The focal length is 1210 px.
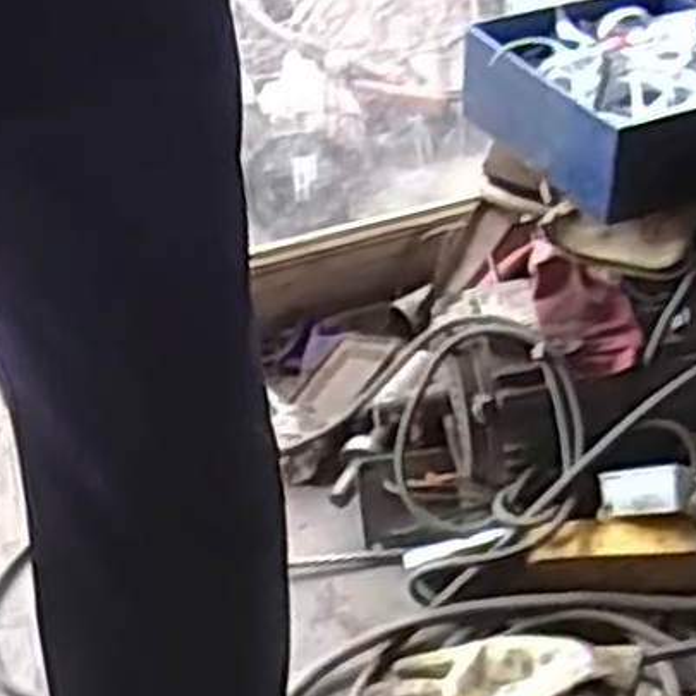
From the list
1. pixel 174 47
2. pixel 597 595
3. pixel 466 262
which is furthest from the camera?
pixel 466 262

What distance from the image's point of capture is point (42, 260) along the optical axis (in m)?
0.536

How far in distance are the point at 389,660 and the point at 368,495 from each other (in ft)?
0.495

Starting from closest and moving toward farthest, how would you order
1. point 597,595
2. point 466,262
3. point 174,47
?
point 174,47 → point 597,595 → point 466,262

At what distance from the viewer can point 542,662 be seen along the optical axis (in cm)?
90.2

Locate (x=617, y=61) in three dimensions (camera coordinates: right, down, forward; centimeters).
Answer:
(24.8, -26.3, 108.7)

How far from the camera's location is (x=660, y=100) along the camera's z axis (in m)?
1.044

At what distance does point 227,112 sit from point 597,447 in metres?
0.552

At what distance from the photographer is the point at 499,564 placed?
1009 millimetres

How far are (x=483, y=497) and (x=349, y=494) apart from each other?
121mm

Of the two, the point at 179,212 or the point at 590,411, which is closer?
the point at 179,212

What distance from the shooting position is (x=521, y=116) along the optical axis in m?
1.048

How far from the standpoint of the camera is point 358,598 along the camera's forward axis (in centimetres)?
104.2

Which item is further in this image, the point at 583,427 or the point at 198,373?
the point at 583,427

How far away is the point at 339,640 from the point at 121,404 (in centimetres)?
52.6

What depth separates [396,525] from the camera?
106.3 centimetres

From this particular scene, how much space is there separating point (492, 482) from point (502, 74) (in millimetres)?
361

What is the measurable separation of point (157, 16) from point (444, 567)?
24.77 inches

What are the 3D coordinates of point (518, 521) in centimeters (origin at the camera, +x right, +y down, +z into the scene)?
(14.1, 14.3, 100.8)

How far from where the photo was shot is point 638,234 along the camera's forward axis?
1.047 meters

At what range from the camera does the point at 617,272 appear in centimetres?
104.7

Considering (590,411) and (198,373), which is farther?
(590,411)

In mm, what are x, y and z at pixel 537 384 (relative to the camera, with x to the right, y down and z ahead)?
(159, 30, 1014)
